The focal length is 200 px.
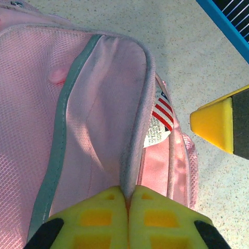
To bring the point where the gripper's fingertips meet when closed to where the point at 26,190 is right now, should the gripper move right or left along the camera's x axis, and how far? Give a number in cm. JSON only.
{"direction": "left", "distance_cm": 7.1}

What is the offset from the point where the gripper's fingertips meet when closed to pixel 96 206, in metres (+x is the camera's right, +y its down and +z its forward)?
(-0.012, -0.005, -0.021)

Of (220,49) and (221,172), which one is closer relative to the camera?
(221,172)

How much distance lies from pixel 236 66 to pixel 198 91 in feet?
0.503

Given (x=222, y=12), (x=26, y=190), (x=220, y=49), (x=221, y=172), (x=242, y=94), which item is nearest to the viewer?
(x=242, y=94)

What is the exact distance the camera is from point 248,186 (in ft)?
1.219

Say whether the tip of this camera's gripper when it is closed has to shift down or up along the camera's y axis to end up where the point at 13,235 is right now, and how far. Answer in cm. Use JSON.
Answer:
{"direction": "down", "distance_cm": 3.9}

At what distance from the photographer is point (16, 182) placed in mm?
142

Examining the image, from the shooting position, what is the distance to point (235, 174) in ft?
1.215

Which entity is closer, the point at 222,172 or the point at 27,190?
the point at 27,190

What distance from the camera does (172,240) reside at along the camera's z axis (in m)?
0.058

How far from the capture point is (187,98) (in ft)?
1.282

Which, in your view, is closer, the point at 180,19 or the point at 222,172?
the point at 222,172

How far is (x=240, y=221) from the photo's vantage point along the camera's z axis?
341 millimetres

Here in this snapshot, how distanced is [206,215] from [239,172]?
0.367 feet

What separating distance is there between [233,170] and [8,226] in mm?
369

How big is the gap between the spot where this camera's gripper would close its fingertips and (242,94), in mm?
86

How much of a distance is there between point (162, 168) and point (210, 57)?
370mm

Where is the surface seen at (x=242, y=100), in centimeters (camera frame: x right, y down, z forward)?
(6.8, -1.4, 11.5)

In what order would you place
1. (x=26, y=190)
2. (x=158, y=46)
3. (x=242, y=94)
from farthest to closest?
1. (x=158, y=46)
2. (x=26, y=190)
3. (x=242, y=94)

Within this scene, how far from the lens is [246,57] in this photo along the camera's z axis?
512mm

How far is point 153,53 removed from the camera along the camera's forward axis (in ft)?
1.306

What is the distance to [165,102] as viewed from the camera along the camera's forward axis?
0.177m

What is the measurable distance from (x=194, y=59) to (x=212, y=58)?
0.054m

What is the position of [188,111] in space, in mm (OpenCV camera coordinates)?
(121, -24, 381)

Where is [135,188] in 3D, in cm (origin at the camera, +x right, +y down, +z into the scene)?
(0.5, 2.7, 8.6)

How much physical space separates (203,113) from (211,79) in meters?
0.335
